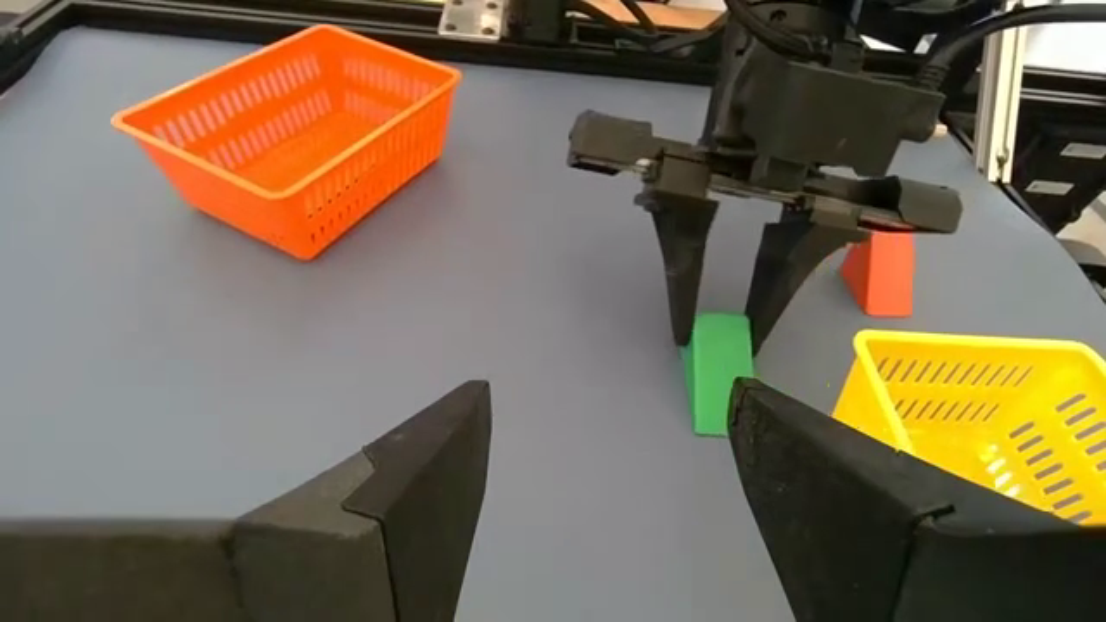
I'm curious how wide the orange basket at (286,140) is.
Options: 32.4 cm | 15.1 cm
15.1 cm
